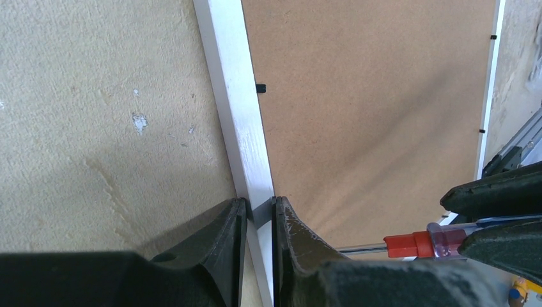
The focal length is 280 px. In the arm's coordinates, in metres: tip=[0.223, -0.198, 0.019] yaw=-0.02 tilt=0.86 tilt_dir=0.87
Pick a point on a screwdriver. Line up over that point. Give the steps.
Screwdriver: pixel (433, 243)
Where the gripper would land: (253, 198)
Offset right in the image ≈ 0.059 m
Offset up in the image ≈ -0.014 m
Image right, in the arm's axes = (cos(yaw), sin(yaw)) = (cos(-0.02), sin(-0.02)) = (1.000, -0.020)
Image up, in the arm's axes = (-sin(yaw), cos(yaw)) = (0.020, 1.000)
Move = offset right * image right + offset up * image up = 0.059 * (1.000, -0.020) + (-0.014) * (0.020, 1.000) = (0.059, -0.015) m
New position = tip + move = (0.223, -0.198) + (0.059, -0.015) = (0.282, -0.213) m
Distance to move = sqrt(0.059^2 + (-0.015)^2) = 0.061 m
Lined up before moving (within 0.02 m)? 0.061 >= 0.02, so no
